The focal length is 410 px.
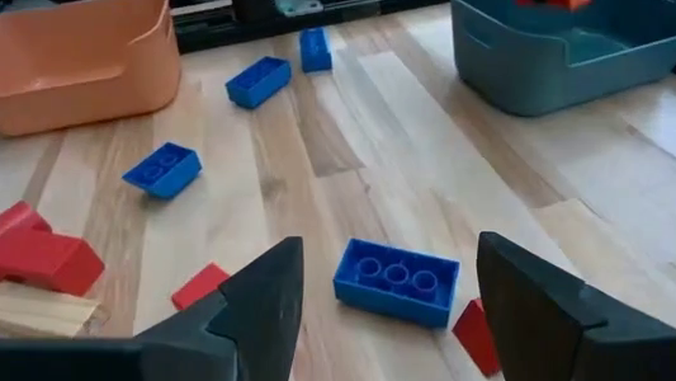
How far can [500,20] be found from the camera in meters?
0.42

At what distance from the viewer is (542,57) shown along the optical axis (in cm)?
30.5

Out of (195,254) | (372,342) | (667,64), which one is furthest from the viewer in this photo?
(667,64)

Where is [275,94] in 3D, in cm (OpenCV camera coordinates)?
(-6.4, -9.9, 42.5)

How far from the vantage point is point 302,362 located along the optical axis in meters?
0.22

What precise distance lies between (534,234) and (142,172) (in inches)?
11.32

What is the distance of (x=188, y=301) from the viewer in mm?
217

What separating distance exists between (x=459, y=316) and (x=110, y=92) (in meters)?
0.36

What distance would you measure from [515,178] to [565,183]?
34 mm

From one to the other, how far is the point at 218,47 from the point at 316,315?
40.8 centimetres

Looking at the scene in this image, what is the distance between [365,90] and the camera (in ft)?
1.35

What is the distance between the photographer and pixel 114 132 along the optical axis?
39.9 centimetres

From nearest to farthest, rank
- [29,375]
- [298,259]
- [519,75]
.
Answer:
1. [29,375]
2. [298,259]
3. [519,75]

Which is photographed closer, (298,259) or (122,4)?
(298,259)

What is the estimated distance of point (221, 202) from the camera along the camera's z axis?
31.4cm

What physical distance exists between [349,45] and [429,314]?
0.37 m

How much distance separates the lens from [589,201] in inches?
11.07

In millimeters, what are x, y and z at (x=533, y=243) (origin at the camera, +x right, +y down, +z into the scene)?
(124, 33, 260)

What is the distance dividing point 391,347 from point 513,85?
23.6 cm

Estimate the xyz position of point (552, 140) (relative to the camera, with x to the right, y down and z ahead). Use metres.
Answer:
(0.174, -0.041, 0.332)

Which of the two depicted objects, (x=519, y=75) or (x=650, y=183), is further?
(x=519, y=75)

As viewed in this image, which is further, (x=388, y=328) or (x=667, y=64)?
(x=667, y=64)

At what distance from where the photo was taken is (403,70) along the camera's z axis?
436 mm
